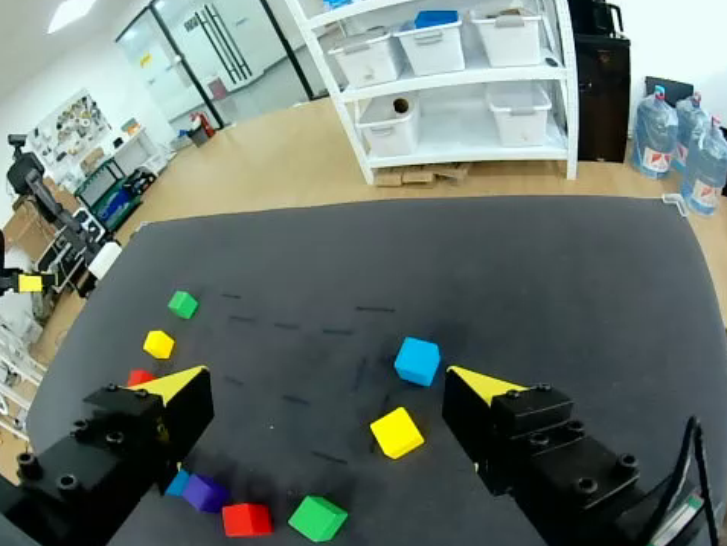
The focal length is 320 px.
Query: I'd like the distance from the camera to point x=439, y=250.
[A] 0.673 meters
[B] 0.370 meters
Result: [B]
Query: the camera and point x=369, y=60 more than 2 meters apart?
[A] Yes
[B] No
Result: [B]
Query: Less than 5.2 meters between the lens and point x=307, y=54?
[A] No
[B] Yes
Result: [B]
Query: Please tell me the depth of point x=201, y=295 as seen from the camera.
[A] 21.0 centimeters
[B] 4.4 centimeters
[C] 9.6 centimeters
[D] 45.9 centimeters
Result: [D]
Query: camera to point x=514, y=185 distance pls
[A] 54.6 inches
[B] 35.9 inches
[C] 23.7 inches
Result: [A]
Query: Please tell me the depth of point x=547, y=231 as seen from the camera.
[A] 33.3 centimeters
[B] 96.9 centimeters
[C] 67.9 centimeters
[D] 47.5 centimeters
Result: [A]
